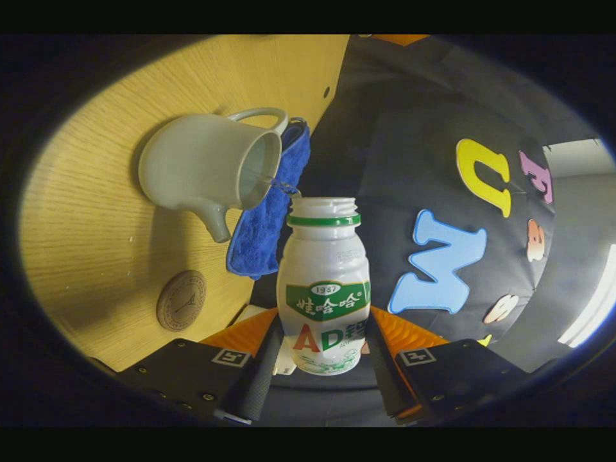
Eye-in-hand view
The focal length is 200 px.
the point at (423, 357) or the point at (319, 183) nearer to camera point at (423, 357)
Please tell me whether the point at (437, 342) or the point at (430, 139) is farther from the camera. point at (430, 139)
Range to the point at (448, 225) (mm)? 448
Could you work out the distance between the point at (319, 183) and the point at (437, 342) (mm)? 448
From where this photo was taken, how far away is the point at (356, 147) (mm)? 480
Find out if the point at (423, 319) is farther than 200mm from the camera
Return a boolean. true
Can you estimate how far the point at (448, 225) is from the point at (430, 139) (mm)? 332
